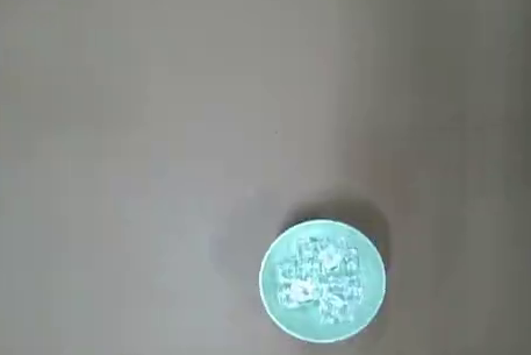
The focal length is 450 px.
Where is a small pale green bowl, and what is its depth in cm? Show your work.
Pixel: (303, 325)
Opposite edges: (259, 281), (385, 281)
Size in the image = 385 - 259 = 126 px
Physical size ≈ 13.8 cm
Distance = focal length · physical size / size in the image = 450 · 13.8 / 126 = 49.3 cm
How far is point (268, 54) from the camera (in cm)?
49.8
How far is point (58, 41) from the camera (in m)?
0.500
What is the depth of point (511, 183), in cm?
51.0
